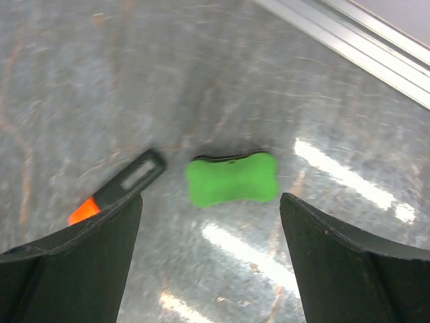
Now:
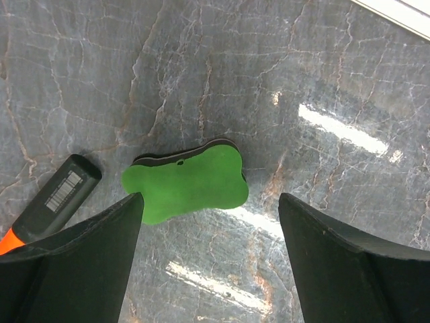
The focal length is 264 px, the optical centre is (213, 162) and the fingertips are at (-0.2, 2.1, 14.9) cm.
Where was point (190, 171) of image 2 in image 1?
[237, 169]
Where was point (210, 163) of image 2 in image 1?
[253, 165]
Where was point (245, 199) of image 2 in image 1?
[273, 197]
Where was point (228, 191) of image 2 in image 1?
[262, 188]
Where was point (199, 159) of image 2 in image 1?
[245, 161]
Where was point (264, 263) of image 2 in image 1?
[280, 255]
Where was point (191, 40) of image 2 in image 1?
[250, 80]
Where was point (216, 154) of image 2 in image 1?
[258, 159]
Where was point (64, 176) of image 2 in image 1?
[141, 163]
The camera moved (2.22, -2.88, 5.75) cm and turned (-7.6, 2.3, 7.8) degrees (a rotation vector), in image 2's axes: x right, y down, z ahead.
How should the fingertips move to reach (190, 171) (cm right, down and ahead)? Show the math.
Match in image 1: (237, 169)
Lens distortion: small
With the camera's turn undone = (237, 169) rotated by (7.6, -2.3, -7.8) degrees = (225, 131)
Disparity in y = 131 − 171 = -40 px
Pixels from centre = 131 − 162 = -31 px
Depth = (focal length × move down − pixels from centre × move ahead) ÷ disparity = (264 × (-2.88) − (-31) × 5.75) ÷ (-40) = (-760.32 − (-178.25)) ÷ (-40) = -582.07 ÷ (-40) = 14.6 cm
Right of the camera = (x − centre x) × depth ÷ focal length = (190 − 213) × 14.6 ÷ 264 = -1.3 cm
Down from the camera = (y − centre y) × depth ÷ focal length = (171 − 162) × 14.6 ÷ 264 = 0.5 cm
From the fingertips = (right, down, depth) − fingertips = (-1.3, 0.5, 14.6) − (-0.2, 2.1, 14.9) = (-1.1, -1.6, -0.3) cm
Is that point where the fingertips would close? maybe
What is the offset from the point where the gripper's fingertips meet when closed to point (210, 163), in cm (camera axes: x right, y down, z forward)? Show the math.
Match in image 1: (253, 165)
Lens distortion: small
With the camera's turn undone = (253, 165) rotated by (7.6, -2.3, -7.8) degrees = (240, 125)
Disparity in y = 125 − 163 = -38 px
Pixels from centre = 125 − 162 = -37 px
Depth = (focal length × move down − pixels from centre × move ahead) ÷ disparity = (264 × (-2.88) − (-37) × 5.75) ÷ (-38) = (-760.32 − (-212.75)) ÷ (-38) = -547.57 ÷ (-38) = 14.4 cm
Right of the camera = (x − centre x) × depth ÷ focal length = (210 − 213) × 14.4 ÷ 264 = -0.2 cm
Down from the camera = (y − centre y) × depth ÷ focal length = (163 − 162) × 14.4 ÷ 264 = 0.1 cm
From the fingertips = (right, down, depth) − fingertips = (-0.2, 0.1, 14.4) − (-0.2, 2.1, 14.9) = (0.0, -2.0, -0.5) cm
Is that point where the fingertips would close? maybe
